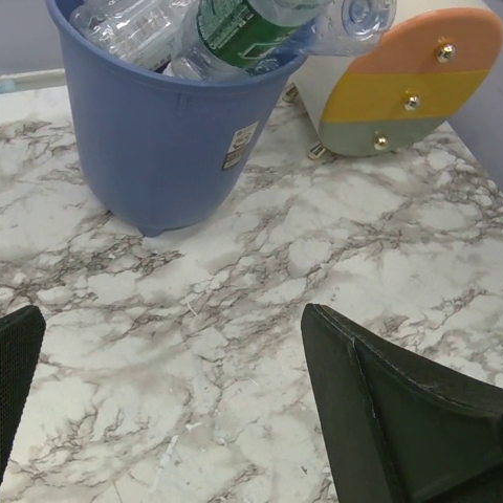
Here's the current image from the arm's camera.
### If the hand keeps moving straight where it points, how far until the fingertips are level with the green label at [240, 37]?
245 mm

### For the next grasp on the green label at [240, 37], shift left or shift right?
right

